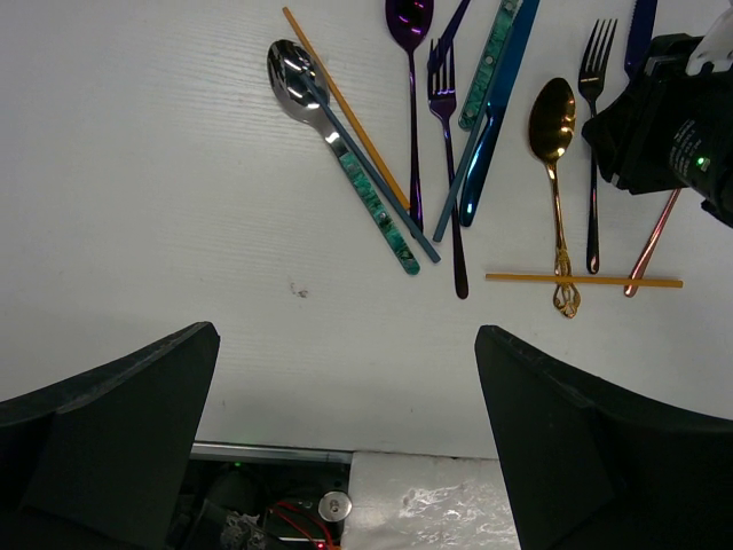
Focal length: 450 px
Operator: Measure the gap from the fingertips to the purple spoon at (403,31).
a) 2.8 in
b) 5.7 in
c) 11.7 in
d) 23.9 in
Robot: c
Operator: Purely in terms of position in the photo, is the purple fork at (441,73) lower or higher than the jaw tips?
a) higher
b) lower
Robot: a
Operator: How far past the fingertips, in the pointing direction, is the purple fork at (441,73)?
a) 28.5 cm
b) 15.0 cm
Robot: a
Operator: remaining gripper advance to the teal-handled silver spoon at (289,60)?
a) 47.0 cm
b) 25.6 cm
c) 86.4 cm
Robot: b
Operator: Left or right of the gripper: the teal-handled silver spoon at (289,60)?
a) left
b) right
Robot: a
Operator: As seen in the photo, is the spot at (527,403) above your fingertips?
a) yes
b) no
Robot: b
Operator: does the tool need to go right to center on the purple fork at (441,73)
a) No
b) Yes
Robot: b
